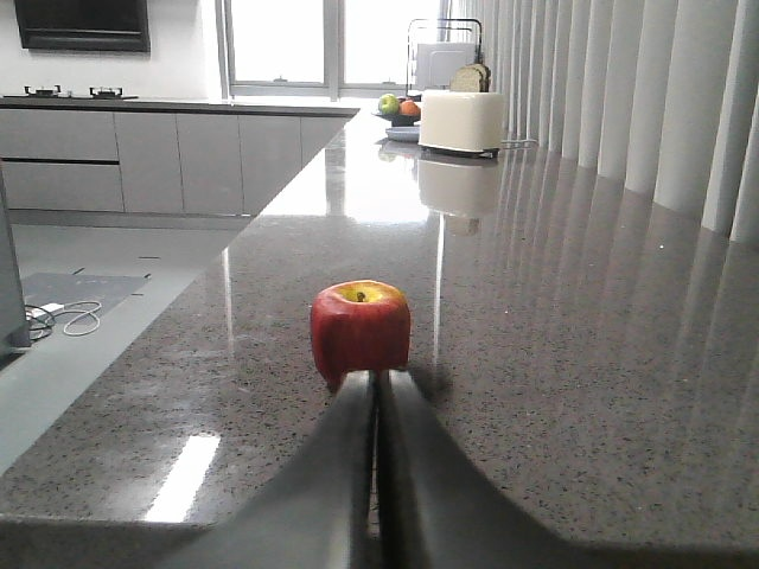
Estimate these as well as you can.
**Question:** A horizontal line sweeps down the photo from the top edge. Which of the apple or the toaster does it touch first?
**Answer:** The toaster

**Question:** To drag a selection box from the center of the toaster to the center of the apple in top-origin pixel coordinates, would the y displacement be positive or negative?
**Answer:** Positive

